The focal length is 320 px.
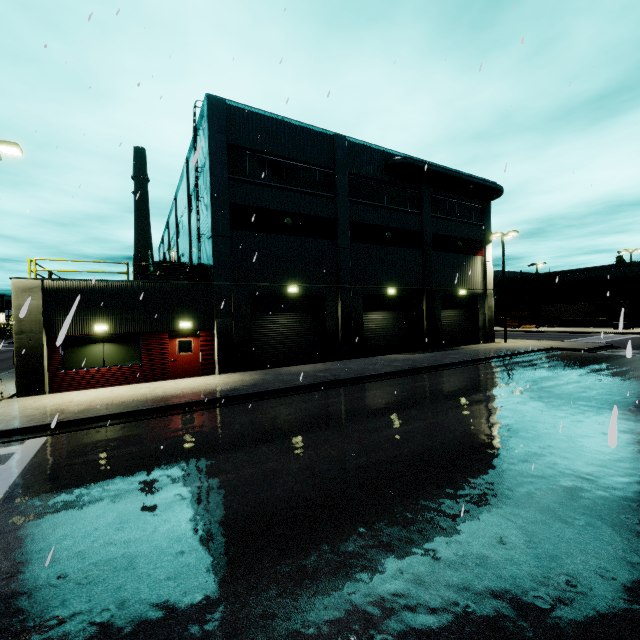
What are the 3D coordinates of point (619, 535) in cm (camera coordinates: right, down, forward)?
(412, 297, 441)

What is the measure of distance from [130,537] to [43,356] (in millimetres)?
12625

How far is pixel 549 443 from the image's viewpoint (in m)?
7.51

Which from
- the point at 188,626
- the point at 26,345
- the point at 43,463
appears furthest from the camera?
the point at 26,345

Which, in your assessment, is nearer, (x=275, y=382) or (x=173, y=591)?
(x=173, y=591)

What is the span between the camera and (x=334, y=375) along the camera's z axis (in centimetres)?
1573

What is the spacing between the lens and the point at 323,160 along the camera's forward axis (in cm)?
2075

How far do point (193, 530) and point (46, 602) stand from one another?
5.53 ft

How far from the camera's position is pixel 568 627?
10.4 feet

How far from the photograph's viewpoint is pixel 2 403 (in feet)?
40.2

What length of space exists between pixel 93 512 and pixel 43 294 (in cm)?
1222

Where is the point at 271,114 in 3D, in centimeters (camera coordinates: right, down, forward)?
(-285, -1206, 1878)

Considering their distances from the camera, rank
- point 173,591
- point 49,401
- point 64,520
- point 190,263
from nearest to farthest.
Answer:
point 173,591
point 64,520
point 49,401
point 190,263

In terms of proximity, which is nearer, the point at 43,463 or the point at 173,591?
the point at 173,591

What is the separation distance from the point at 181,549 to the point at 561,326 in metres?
62.9

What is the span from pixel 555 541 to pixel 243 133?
20754 millimetres

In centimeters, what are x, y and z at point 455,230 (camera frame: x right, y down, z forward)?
(1153, -762, 2723)

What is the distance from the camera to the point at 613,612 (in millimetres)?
3297

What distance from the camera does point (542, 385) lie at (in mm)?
13297

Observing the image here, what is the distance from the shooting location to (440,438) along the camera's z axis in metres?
8.03

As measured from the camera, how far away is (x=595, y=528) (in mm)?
4562

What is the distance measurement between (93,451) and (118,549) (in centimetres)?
450

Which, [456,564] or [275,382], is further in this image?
[275,382]
